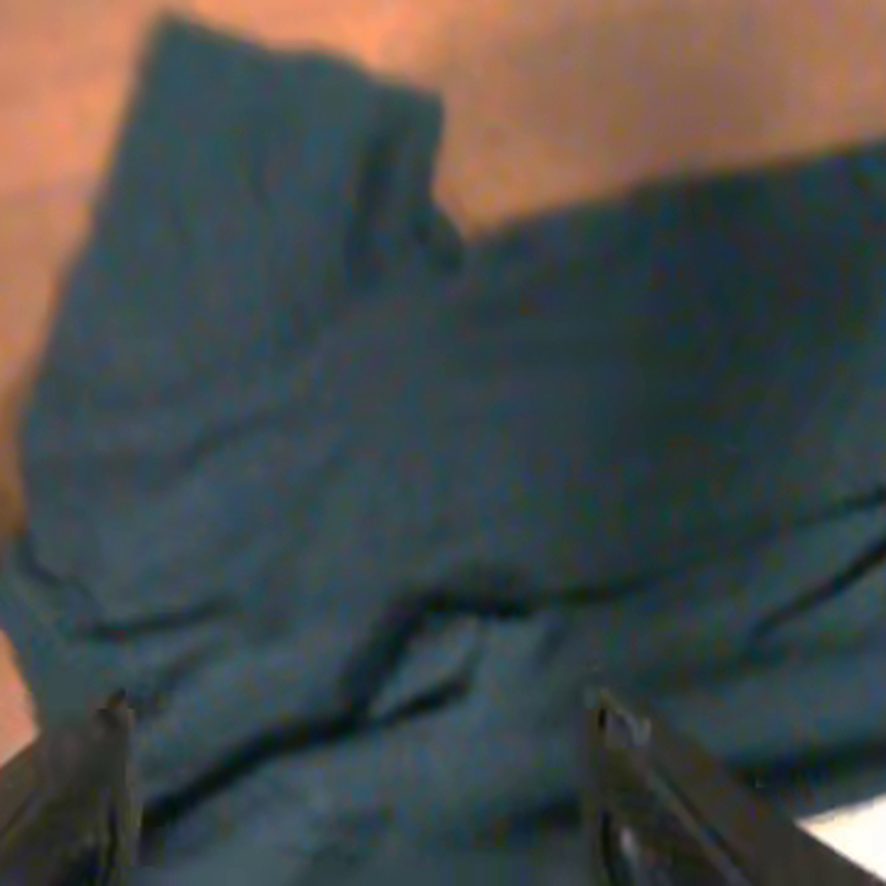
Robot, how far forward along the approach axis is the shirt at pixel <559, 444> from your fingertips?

around 8.3 inches

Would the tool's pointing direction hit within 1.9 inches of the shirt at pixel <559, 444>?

nope

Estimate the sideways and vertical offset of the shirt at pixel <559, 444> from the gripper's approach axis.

right by 3.0 inches; down by 2.6 inches

